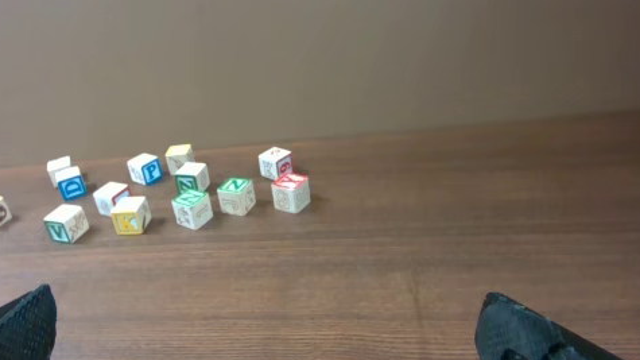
Query: Reading across the image the way English is read, which one comes later, the white cube at [65, 221] or the pale cube at [192, 205]?
Result: the pale cube
Query: Of the two ends of the x-interval covering the pale cube at [192, 205] and the white cube at [65, 221], which, left or right, is set by the pale cube at [192, 205]?
Result: right
